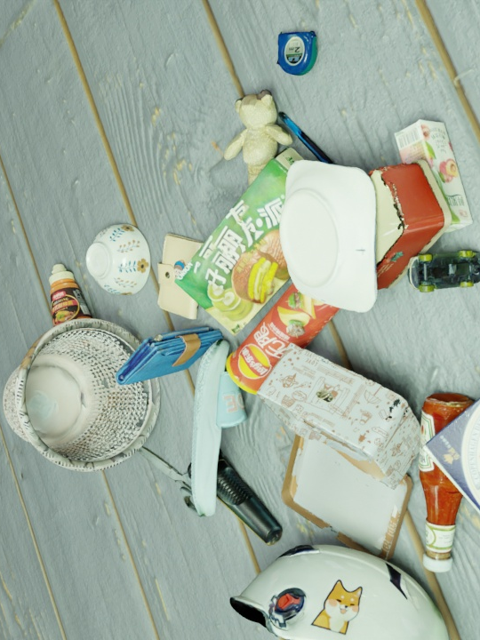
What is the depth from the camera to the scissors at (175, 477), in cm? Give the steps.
Opposite edges: (142, 446), (203, 516)
True span parallel to the image plane ≈ 14.5 cm
Span in the image = √((203 − 142)² + (516 − 446)²) = 93 px
Focal length ≈ 820 px
Depth = focal length × true span ÷ span in the image = 820 × 14.5 ÷ 93 = 127.8 cm
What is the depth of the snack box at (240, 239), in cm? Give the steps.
Opposite edges: (301, 158), (189, 295)
True span parallel to the image plane ≈ 22.9 cm
Span in the image = √((301 − 189)² + (295 − 158)²) = 177 px
Depth = focal length × true span ÷ span in the image = 820 × 22.9 ÷ 177 = 106.1 cm
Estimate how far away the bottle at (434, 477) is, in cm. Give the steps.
Opposite edges: (449, 392), (428, 569)
True span parallel to the image plane ≈ 20.6 cm
Span in the image = √((449 − 428)² + (569 − 392)²) = 178 px
Depth = focal length × true span ÷ span in the image = 820 × 20.6 ÷ 178 = 94.9 cm
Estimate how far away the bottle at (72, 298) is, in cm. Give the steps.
Opposite edges: (58, 263), (71, 320)
True span parallel to the image plane ≈ 9.8 cm
Span in the image = √((71 − 58)² + (320 − 263)²) = 58 px
Depth = focal length × true span ÷ span in the image = 820 × 9.8 ÷ 58 = 138.6 cm
